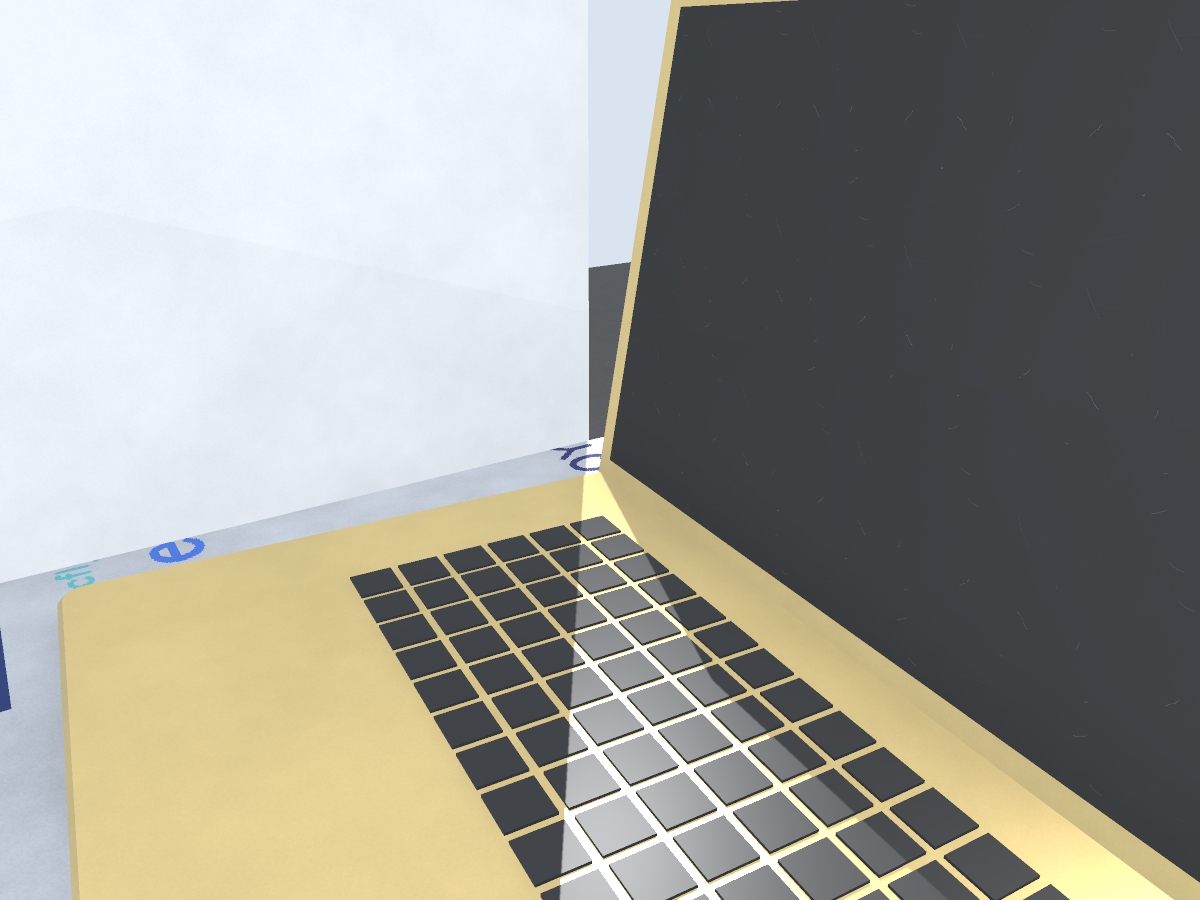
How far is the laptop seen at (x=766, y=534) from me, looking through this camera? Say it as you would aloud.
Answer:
thirty-six centimetres
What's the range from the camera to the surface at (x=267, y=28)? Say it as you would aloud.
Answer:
forty-two centimetres
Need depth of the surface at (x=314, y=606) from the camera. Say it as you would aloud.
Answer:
thirty-five centimetres
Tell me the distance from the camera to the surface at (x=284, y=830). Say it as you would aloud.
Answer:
twenty-five centimetres
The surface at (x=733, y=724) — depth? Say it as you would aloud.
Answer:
twenty-nine centimetres
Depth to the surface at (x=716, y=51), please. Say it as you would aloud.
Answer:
thirty-eight centimetres
